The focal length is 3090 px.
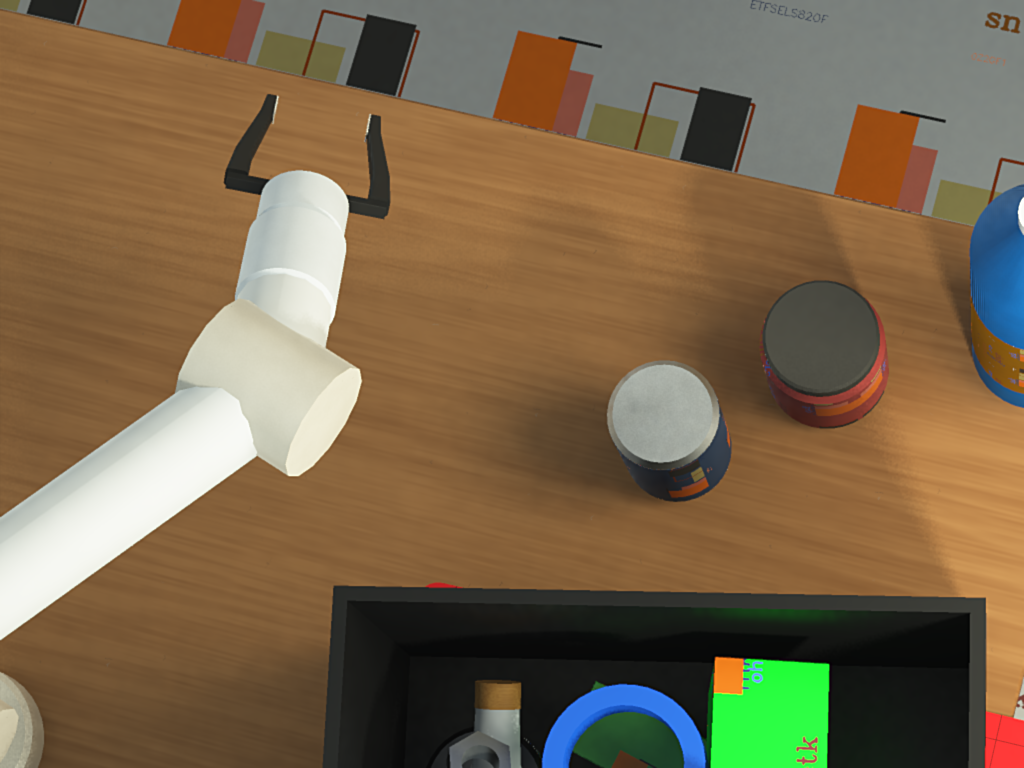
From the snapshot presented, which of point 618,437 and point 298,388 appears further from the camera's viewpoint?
point 618,437

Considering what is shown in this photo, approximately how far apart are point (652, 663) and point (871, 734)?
6.09 inches

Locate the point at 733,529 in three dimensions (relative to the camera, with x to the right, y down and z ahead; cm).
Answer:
(15.1, 9.9, 211.5)

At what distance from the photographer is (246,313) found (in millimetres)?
1896

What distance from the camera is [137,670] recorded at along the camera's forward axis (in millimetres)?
2154

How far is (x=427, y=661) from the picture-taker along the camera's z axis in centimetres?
212.0

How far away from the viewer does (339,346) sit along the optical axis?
7.183 ft

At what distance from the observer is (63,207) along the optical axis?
2247mm

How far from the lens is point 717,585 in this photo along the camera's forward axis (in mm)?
2107

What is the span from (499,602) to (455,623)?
0.286 feet

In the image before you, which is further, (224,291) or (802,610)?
(224,291)

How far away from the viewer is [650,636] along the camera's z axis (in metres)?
1.995

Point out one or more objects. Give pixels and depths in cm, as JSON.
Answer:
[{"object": "can", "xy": [670, 430], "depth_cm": 202.5}]

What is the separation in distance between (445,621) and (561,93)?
1271 mm

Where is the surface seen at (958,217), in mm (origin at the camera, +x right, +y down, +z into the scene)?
(442, -165, 3066)

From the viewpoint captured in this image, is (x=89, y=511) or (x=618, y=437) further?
(x=618, y=437)

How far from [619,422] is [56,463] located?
43.0 cm

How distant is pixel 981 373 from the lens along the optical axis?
209.8 centimetres
